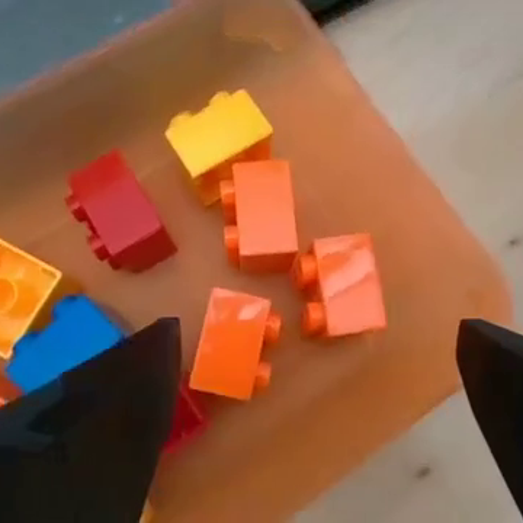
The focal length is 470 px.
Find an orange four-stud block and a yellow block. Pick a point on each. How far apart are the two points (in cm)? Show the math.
Orange four-stud block: pixel (231, 371), depth ≈ 14.1 cm
Yellow block: pixel (218, 137), depth ≈ 15.7 cm
Difference in the image plane ≈ 7.5 cm
Depth difference = 15.7 - 14.1 = 1.6 cm
Straight-line distance = sqrt(difference in the image plane^2 + depth difference^2) = sqrt(7.5^2 + 1.6^2) = 7.7 cm
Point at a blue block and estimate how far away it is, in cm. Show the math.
Location: (54, 349)
Opposite edges: (6, 369), (104, 313)
Span in pixels = sqrt((104 - 6)^2 + (369 - 313)^2) = 113 px
Physical span ≈ 3.4 cm
Depth = focal length * physical span / span in pixels = 470 * 3.4 / 113 = 14.1 cm
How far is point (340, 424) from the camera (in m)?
0.172
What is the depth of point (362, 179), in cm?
18.2
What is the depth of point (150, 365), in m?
0.088
